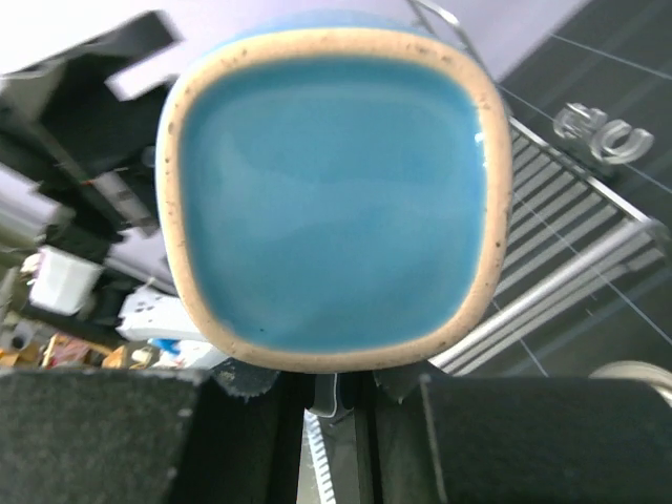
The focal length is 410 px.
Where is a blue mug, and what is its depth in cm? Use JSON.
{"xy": [334, 146], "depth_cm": 6.7}
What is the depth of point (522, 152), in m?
0.590
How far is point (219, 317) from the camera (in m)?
0.074
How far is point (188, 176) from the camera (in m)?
0.067
